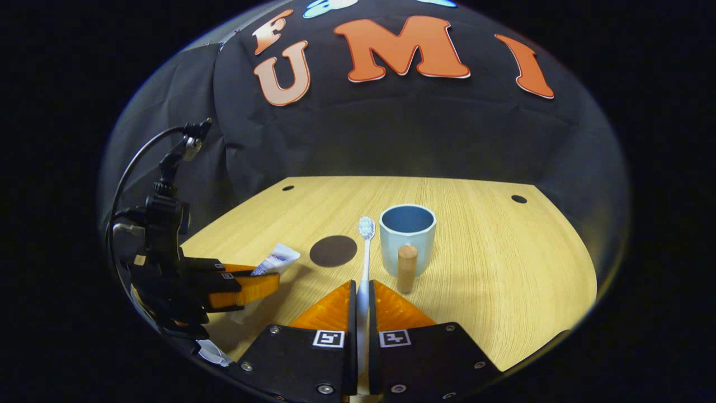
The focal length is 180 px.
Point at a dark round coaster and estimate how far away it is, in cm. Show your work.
Location: (334, 249)
Opposite edges: (309, 256), (356, 246)
Apparent size = √((356 - 309)² + (256 - 246)²) = 48 px
True size ≈ 9.0 cm
Depth = focal length · true size / apparent size = 180 · 9.0 / 48 = 33.8 cm
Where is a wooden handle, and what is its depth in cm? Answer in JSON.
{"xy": [409, 251], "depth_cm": 17.4}
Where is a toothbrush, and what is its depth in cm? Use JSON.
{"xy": [366, 224], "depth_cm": 17.9}
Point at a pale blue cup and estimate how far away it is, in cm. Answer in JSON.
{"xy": [409, 220], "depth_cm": 26.4}
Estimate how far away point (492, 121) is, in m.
0.350
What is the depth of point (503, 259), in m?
0.218
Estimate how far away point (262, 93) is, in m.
0.532
